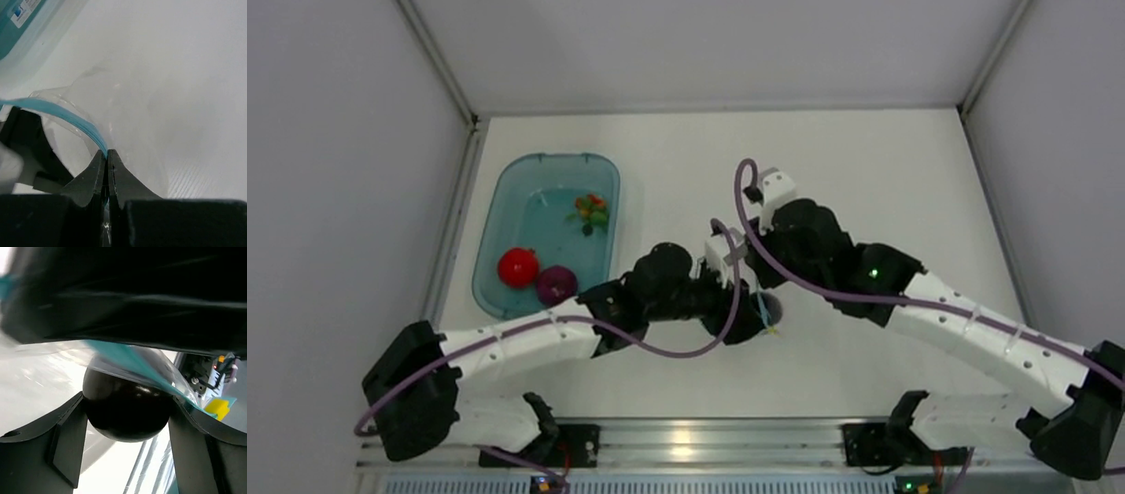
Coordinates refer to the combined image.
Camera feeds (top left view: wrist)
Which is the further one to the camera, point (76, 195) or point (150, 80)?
point (150, 80)

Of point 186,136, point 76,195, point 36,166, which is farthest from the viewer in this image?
point 186,136

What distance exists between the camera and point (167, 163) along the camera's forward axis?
34.7 centimetres

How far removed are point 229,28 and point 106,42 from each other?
20.6cm

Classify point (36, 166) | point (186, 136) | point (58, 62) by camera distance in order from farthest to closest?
1. point (58, 62)
2. point (186, 136)
3. point (36, 166)

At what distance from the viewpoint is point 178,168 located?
34.5cm

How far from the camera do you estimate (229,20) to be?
0.364 meters

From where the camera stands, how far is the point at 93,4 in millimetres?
383

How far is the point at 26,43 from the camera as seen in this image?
1.259 feet

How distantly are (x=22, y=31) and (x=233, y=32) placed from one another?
1.186 feet

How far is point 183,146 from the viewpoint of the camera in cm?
34.8

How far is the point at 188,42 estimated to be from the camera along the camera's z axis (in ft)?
1.195

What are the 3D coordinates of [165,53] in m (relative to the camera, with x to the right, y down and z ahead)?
(0.070, -0.117, 0.365)

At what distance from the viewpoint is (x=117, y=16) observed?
0.377m

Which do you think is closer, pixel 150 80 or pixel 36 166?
pixel 36 166

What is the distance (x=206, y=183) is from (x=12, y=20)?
398 millimetres

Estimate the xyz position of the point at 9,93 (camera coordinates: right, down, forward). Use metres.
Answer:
(-0.206, -0.053, 0.377)

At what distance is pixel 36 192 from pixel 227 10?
1.460 feet

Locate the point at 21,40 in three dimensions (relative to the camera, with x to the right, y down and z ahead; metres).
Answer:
(-0.187, -0.152, 0.384)

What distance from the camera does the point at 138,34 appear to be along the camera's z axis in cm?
37.1

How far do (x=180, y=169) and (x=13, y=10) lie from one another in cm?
35.8

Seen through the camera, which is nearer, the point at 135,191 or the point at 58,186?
the point at 135,191

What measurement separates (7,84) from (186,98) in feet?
1.036
